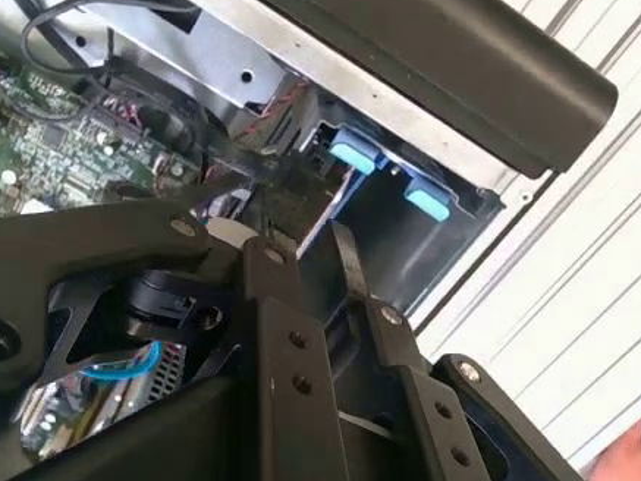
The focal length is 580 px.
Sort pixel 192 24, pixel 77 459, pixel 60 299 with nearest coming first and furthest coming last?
pixel 77 459 < pixel 60 299 < pixel 192 24

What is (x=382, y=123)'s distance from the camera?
18.5 cm

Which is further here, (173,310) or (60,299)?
(173,310)

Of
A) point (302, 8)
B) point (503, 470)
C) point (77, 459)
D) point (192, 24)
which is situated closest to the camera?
point (77, 459)

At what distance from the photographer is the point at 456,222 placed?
23.1 centimetres

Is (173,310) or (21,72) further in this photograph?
(21,72)

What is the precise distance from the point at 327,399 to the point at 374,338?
0.032 metres

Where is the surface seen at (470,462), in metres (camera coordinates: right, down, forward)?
(0.022, 0.032, 0.084)

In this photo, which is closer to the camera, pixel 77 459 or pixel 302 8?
pixel 77 459

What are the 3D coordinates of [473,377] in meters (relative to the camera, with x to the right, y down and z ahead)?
(0.030, 0.028, 0.118)

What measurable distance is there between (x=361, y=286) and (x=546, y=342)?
342mm

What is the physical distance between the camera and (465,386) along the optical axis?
113mm

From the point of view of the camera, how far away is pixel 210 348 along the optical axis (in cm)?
11.0

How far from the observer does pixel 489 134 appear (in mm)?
187

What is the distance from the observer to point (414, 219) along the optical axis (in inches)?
10.65

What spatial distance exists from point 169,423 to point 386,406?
39mm

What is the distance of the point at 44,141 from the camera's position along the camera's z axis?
1.086 feet

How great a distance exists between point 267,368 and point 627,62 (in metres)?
0.349

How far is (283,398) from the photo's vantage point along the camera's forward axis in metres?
0.077

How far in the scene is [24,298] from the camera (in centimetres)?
7.2

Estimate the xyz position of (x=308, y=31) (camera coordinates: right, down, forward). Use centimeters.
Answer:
(-0.4, -6.1, 17.2)

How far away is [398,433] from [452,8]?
5.10 inches

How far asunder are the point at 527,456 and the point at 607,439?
44.0 centimetres
